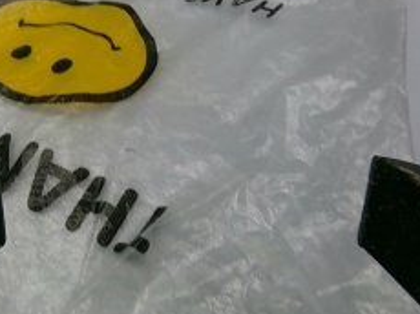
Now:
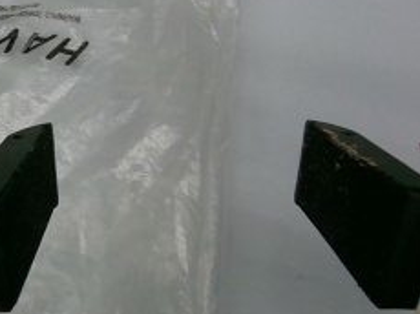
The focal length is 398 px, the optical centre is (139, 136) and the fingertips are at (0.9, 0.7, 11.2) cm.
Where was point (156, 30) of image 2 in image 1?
[337, 1]
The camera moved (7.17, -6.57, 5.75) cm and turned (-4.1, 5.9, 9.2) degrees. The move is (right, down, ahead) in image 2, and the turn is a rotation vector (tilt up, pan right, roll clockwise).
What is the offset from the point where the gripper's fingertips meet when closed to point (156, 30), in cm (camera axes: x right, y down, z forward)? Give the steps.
Same point in image 1: (337, 1)
Lens distortion: small
With the camera's turn undone = (337, 1) rotated by (4.1, -5.9, -9.2) degrees = (268, -52)
Parallax in x = 268 - 156 = 112 px
Pixels from centre = 268 - 139 = 129 px
Depth = (focal length * move right - pixels from centre * move ahead) / parallax = (398 * 7.17 - 129 * 5.75) / 112 = (2853.66 - 741.75) / 112 = 2111.91 / 112 = 18.9 cm
Right of the camera = (x - centre x) * depth / focal length = (156 - 139) * 18.9 / 398 = 0.8 cm
Down from the camera = (y - centre y) * depth / focal length = (30 - 136) * 18.9 / 398 = -5.0 cm
From the fingertips = (right, down, depth) - fingertips = (0.8, -5.0, 18.9) - (0.9, 0.7, 11.2) = (-0.1, -5.7, 7.7) cm
Is that point where the fingertips would close? no
